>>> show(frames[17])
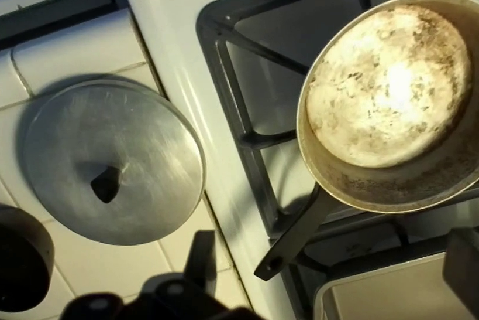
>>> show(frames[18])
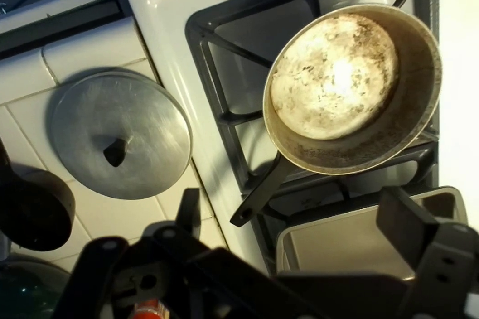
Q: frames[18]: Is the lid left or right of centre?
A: left
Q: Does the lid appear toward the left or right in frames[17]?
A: left
